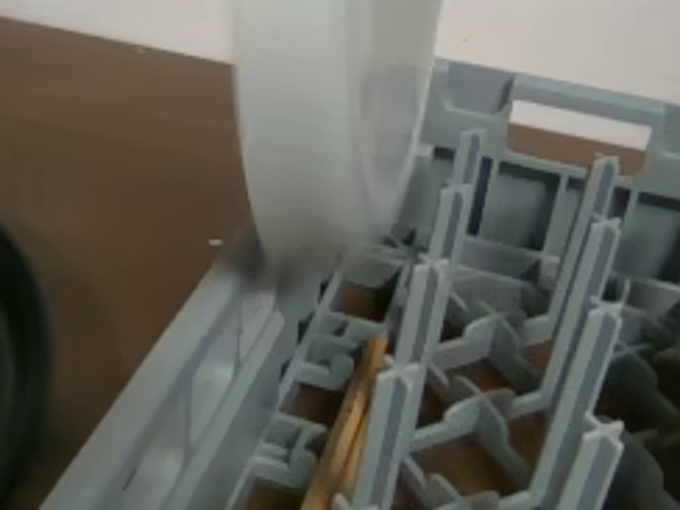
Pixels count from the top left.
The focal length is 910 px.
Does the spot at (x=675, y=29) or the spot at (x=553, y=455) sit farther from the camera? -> spot at (x=675, y=29)
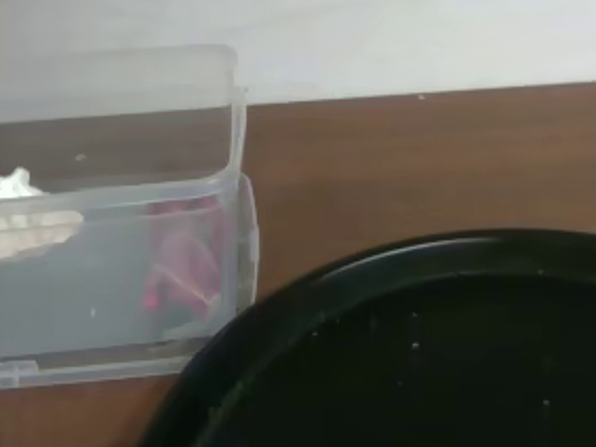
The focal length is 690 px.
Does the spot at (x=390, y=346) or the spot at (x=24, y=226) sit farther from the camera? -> spot at (x=390, y=346)
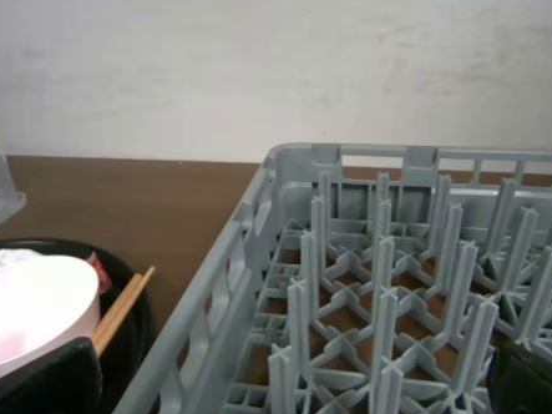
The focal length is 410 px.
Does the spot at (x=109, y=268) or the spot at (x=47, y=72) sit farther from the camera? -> spot at (x=47, y=72)
